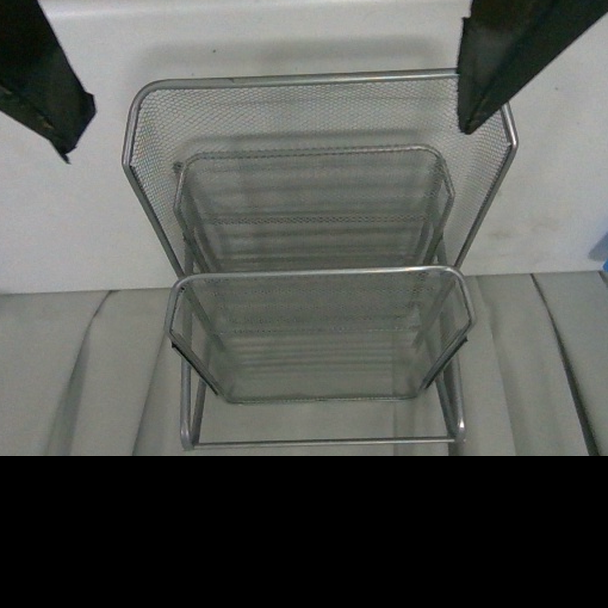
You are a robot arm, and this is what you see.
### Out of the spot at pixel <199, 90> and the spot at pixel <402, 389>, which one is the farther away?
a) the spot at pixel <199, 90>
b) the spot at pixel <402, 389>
b) the spot at pixel <402, 389>

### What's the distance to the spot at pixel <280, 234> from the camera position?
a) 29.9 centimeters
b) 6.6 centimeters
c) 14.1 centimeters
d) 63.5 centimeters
d) 63.5 centimeters

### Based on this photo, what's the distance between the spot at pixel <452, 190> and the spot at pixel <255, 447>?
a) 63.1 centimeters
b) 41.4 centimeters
b) 41.4 centimeters

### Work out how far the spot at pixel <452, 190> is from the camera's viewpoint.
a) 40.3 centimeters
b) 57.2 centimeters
a) 40.3 centimeters

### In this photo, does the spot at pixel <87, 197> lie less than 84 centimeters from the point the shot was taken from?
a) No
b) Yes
b) Yes

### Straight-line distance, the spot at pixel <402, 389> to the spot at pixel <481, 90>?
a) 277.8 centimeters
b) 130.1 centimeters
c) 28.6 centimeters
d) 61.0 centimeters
d) 61.0 centimeters

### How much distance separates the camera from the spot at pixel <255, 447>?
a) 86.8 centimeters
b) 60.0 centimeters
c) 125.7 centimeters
b) 60.0 centimeters

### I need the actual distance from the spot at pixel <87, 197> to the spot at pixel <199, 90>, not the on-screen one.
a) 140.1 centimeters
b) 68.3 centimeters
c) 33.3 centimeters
c) 33.3 centimeters

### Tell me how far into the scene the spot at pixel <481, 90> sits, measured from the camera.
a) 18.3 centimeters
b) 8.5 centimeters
b) 8.5 centimeters

